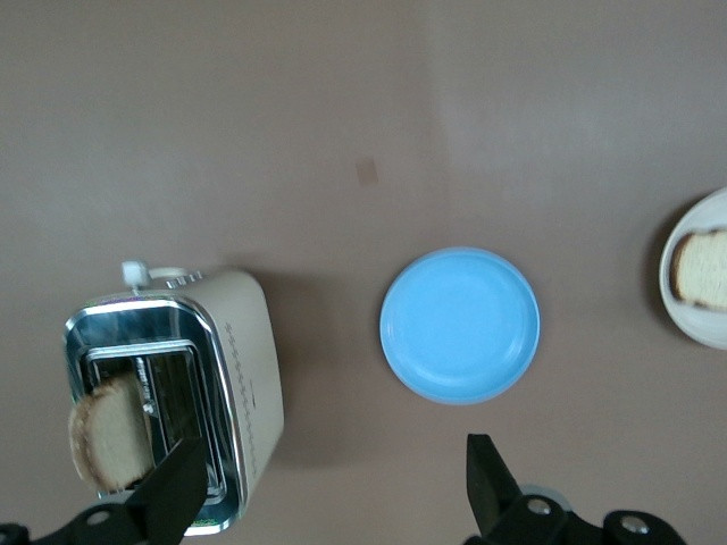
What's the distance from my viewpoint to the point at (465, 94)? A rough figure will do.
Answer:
53 centimetres, roughly.
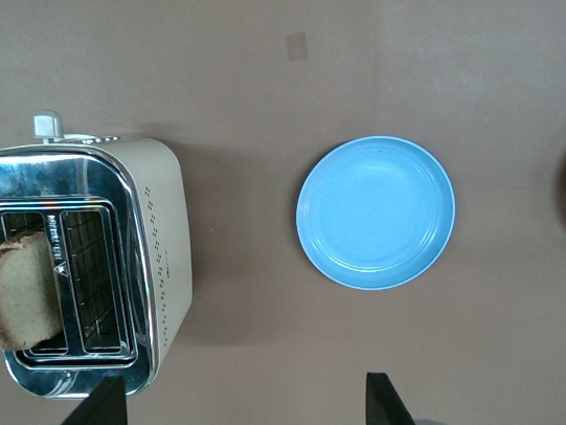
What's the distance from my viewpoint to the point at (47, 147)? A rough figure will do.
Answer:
34 centimetres, roughly.
